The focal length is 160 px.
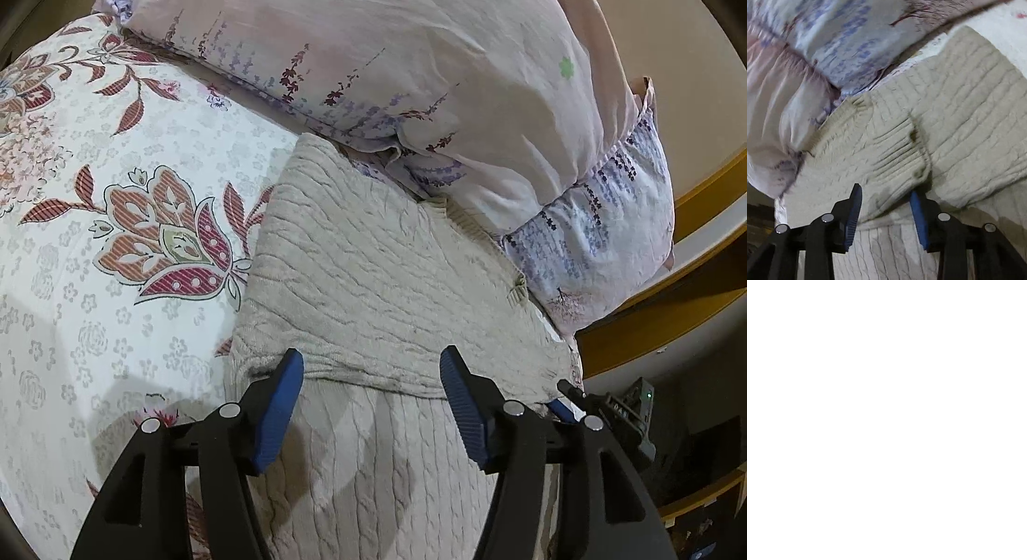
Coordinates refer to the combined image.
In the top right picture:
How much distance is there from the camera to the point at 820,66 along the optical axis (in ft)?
0.754

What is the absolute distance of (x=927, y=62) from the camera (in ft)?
0.566

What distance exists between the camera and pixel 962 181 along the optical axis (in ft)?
0.332

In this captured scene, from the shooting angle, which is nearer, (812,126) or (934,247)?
(934,247)

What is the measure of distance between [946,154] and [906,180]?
39 mm

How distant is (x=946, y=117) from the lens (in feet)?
0.428

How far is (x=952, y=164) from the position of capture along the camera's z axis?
0.115 metres

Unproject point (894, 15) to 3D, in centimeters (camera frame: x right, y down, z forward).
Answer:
(1.1, -16.8, 16.4)

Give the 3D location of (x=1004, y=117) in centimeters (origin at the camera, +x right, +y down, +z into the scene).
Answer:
(8.0, -1.7, 8.7)

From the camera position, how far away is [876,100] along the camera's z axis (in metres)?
0.214

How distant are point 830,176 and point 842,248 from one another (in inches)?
7.40

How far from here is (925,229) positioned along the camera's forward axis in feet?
0.228

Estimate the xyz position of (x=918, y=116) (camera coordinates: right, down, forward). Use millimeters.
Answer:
(32, -24, 155)

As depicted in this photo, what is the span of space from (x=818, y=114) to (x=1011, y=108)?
285 millimetres

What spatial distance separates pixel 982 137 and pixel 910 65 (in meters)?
0.153

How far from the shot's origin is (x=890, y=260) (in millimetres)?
117

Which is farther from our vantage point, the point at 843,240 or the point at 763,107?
the point at 763,107

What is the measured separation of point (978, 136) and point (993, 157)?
20 mm

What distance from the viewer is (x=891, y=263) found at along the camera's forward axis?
0.378 ft

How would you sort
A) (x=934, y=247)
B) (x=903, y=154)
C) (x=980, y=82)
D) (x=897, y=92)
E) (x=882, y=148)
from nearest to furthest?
(x=934, y=247) < (x=980, y=82) < (x=903, y=154) < (x=882, y=148) < (x=897, y=92)

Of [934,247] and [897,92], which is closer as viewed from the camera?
[934,247]

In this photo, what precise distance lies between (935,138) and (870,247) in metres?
0.127

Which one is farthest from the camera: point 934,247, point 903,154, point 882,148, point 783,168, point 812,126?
point 783,168
